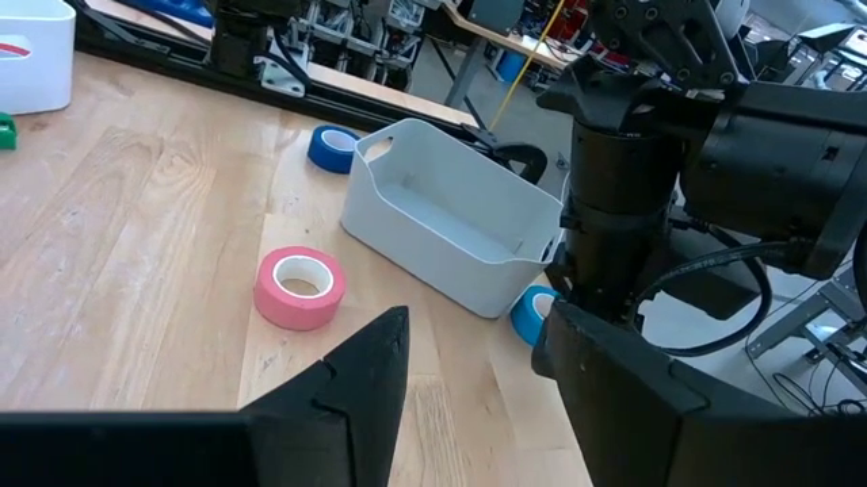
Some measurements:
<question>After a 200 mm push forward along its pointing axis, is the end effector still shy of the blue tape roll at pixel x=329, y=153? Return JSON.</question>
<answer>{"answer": true}</answer>
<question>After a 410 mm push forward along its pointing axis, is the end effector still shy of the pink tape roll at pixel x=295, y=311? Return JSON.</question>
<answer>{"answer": false}</answer>
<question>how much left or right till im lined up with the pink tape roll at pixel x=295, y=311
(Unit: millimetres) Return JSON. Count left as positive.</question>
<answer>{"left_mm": 107}</answer>
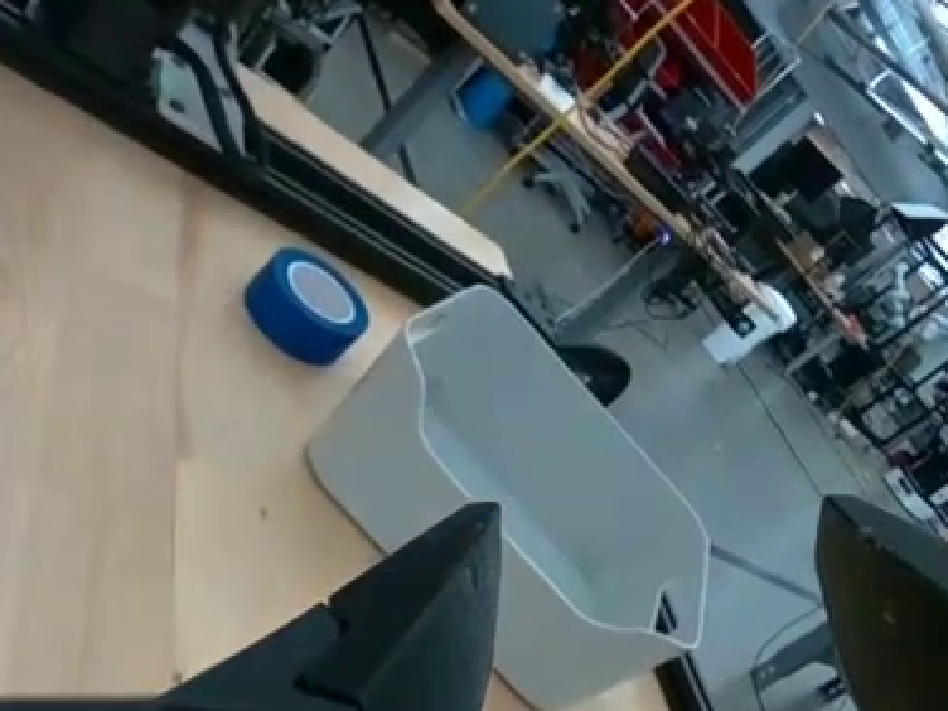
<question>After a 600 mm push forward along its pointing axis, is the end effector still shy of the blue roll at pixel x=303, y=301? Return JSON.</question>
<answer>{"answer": false}</answer>
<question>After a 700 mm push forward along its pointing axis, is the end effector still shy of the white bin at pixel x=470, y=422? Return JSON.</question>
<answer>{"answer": false}</answer>
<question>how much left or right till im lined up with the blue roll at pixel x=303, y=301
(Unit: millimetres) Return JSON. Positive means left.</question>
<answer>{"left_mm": 150}</answer>
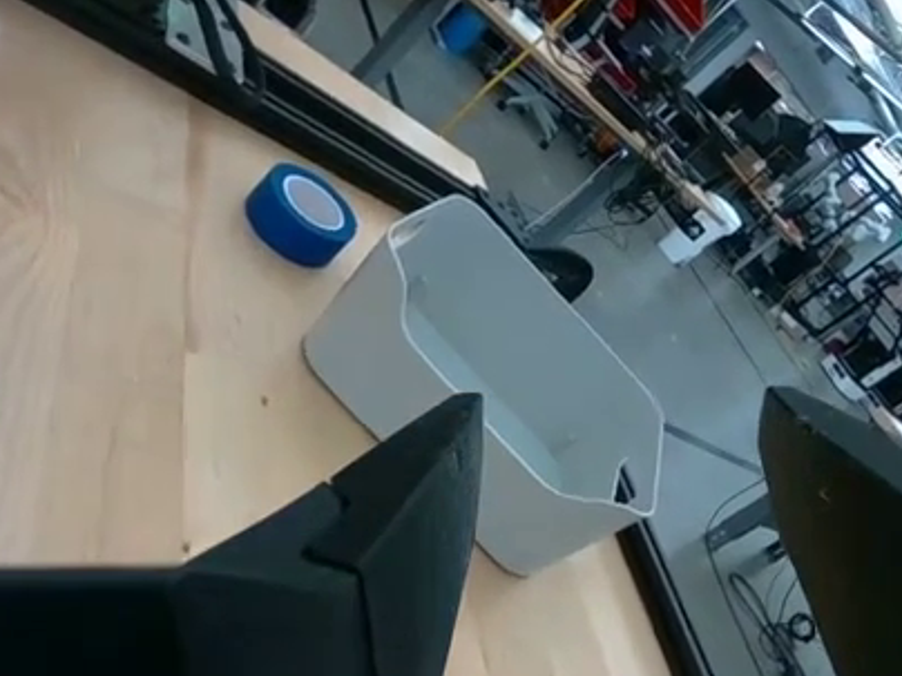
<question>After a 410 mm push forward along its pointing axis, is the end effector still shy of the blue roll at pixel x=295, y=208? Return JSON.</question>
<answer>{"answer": false}</answer>
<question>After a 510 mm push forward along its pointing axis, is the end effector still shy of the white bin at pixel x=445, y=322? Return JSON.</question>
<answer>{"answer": false}</answer>
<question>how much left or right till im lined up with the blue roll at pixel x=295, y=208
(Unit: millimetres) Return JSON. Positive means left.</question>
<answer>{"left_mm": 155}</answer>
